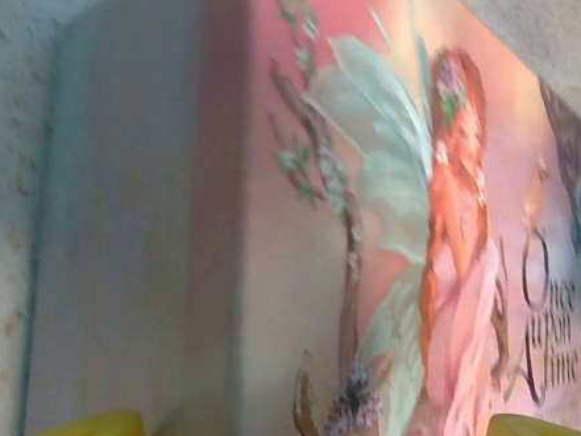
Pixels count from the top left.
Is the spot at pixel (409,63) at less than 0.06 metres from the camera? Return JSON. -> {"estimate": false}
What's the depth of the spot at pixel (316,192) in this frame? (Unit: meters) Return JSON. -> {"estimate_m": 0.092}
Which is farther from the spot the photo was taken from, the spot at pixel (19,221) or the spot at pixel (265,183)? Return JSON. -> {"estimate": "spot at pixel (19,221)"}
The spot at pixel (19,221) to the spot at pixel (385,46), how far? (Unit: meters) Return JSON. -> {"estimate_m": 0.110}
